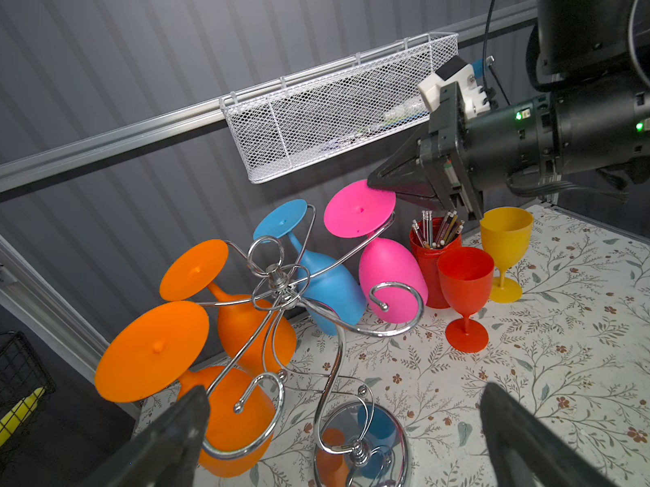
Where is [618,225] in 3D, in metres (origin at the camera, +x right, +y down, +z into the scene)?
(0.750, -0.044, 0.644)

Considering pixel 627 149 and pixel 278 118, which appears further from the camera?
pixel 278 118

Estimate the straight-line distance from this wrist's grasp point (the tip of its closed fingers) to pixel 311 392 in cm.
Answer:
47.6

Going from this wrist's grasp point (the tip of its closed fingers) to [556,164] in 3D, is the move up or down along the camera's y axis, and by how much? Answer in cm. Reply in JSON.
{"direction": "up", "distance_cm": 10.4}

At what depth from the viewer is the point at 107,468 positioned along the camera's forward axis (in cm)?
6.6

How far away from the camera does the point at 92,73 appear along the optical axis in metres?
0.434

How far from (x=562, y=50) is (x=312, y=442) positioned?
53.4 centimetres

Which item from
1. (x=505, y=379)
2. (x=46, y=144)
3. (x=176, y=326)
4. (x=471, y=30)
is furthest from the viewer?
(x=471, y=30)

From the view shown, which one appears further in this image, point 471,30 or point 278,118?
point 471,30

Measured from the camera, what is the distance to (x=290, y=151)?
0.424m

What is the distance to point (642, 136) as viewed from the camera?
0.153 m

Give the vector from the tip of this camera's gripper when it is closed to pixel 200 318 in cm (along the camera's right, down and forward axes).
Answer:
(-10.2, 0.4, 12.7)

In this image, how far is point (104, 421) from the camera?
0.575m

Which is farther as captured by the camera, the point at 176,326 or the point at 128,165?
the point at 128,165

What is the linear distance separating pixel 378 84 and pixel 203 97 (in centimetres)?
29.9

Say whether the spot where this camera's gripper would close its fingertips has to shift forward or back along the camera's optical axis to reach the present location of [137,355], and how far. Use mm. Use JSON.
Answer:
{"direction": "forward", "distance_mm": 116}

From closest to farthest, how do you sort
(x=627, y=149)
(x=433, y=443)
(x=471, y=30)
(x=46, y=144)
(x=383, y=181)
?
(x=627, y=149)
(x=383, y=181)
(x=433, y=443)
(x=46, y=144)
(x=471, y=30)

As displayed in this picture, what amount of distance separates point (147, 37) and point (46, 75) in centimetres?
14.7

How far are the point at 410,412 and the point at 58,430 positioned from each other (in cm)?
58.4

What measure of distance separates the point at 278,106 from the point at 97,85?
0.281 meters

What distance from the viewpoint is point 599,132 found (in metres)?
0.162

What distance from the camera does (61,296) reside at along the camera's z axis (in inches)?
21.60

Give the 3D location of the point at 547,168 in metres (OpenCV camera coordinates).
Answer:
(0.162, -0.051, 0.188)

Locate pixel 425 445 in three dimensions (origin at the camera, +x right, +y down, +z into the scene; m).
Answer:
(0.149, 0.279, 0.393)

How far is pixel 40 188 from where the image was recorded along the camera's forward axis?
47.4 centimetres

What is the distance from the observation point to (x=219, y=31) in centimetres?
44.8

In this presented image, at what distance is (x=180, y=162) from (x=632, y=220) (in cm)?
101.5
